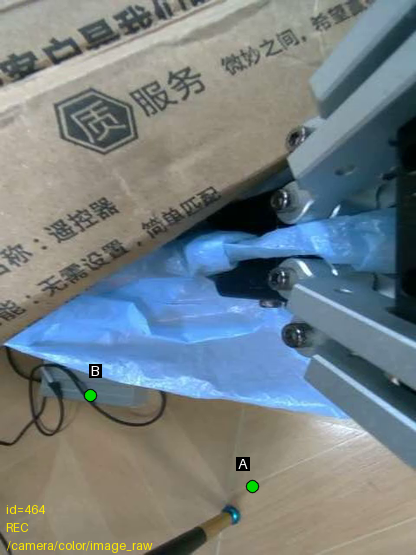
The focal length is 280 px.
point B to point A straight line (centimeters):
35.8
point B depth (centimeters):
73.1
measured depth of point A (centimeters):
59.9
